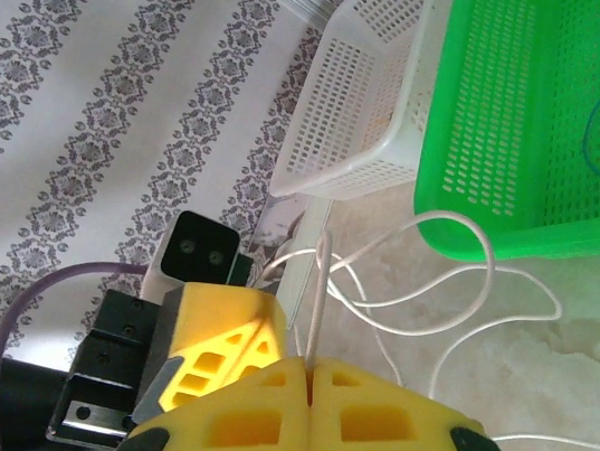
Distance to the spot at pixel x=60, y=128 exceeds distance to the green basket seen at x=550, y=110 by how much? Around 280 mm, I think.
Would the spot at pixel x=126, y=107 be farther from the viewpoint than the spot at pixel x=588, y=423? Yes.
Please report the distance between the lens and the spot at pixel x=466, y=269. I'd estimate 369 mm.
which is nearer, the spot at pixel x=74, y=421 or the spot at pixel x=523, y=122 Looks like the spot at pixel x=74, y=421.
How far does the spot at pixel x=340, y=378 lie from the point of view of this shot? I'd say 82 mm.
In the actual world, the spot at pixel x=74, y=421 is how far from the green basket seen at x=550, y=110? About 413 mm.
